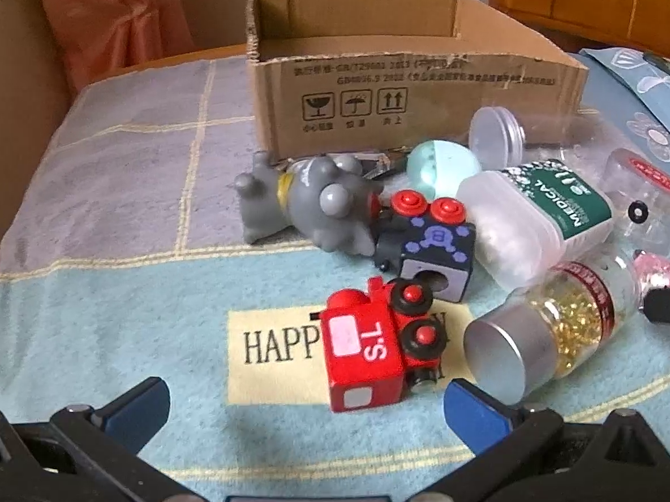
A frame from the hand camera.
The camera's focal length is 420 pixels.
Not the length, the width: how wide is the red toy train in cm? 5
